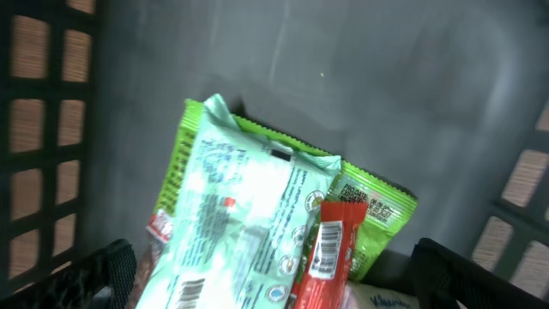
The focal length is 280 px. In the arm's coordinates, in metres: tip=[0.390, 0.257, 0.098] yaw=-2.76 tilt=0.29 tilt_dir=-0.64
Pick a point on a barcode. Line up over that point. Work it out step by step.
Barcode: at (328, 239)
Where the gripper would land: (288, 201)
Offset right in the image ≈ 0.022 m
Offset up in the image ≈ -0.023 m
Image right, in the arm's axes = (cos(yaw), sin(yaw)) = (cos(-2.76), sin(-2.76)) = (-0.928, -0.372)
Image up, in the arm's axes = (-sin(yaw), cos(yaw)) = (0.372, -0.928)
Move = offset right * image right + offset up * image up = 0.022 * (-0.928, -0.372) + (-0.023) * (0.372, -0.928) = (-0.029, 0.013) m
Goal = tip + move = (0.390, 0.257) + (-0.029, 0.013) = (0.361, 0.270) m
Distance to move = sqrt((-0.029)^2 + 0.013^2) = 0.032 m
Already lined up (within 0.02 m)? 0.032 >= 0.02, so no
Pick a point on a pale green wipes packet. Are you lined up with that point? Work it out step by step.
Pale green wipes packet: at (254, 188)
Where the gripper would land: (288, 201)
Offset right in the image ≈ -0.017 m
Offset up in the image ≈ 0.007 m
Image right, in the arm's axes = (cos(yaw), sin(yaw)) = (cos(-2.76), sin(-2.76)) = (-0.928, -0.372)
Image up, in the arm's axes = (-sin(yaw), cos(yaw)) = (0.372, -0.928)
Move = offset right * image right + offset up * image up = -0.017 * (-0.928, -0.372) + 0.007 * (0.372, -0.928) = (0.018, 0.000) m
Goal = tip + move = (0.390, 0.257) + (0.018, 0.000) = (0.408, 0.257) m
Distance to move = sqrt(0.018^2 + 0.000^2) = 0.018 m
Lined up (within 0.02 m)? 0.018 < 0.02, so yes
